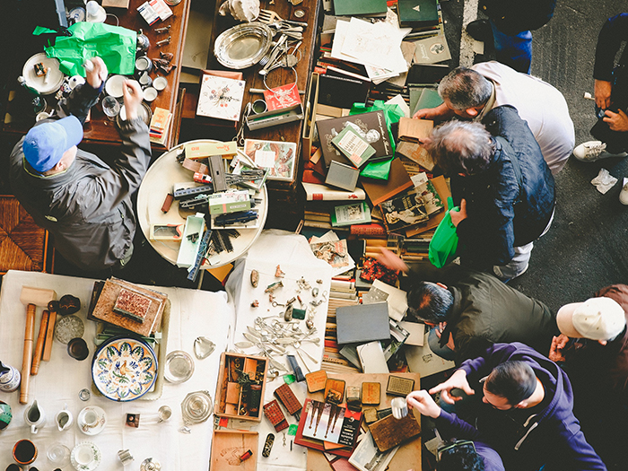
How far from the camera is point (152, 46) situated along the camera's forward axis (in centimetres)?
422

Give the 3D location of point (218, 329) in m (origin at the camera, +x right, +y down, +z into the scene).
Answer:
(-0.67, 0.66, 4.09)

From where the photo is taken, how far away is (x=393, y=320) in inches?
178

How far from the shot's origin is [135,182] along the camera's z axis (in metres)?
3.65

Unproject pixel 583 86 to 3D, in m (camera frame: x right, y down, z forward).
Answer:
(2.36, -1.30, 5.05)

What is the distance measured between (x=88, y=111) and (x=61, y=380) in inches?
69.3

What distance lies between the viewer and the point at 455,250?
419 centimetres

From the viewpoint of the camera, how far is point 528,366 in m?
3.36

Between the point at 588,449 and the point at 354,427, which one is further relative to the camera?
the point at 354,427

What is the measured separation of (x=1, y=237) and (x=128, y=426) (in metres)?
1.66

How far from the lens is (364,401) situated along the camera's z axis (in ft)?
13.7

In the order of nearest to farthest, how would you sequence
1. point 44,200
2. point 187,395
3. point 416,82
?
point 44,200 → point 187,395 → point 416,82

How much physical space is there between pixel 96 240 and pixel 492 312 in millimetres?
2606

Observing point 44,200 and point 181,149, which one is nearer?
point 44,200

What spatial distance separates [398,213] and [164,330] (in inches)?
77.1

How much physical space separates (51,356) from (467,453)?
9.09 feet

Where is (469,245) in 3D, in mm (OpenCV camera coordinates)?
(1050, 67, 3908)

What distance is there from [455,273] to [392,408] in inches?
40.6

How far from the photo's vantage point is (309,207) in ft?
15.3

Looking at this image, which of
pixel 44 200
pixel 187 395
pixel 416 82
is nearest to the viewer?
pixel 44 200

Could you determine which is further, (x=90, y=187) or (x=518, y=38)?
(x=518, y=38)

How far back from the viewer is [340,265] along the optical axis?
459cm

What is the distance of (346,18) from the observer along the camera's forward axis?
4.81 metres
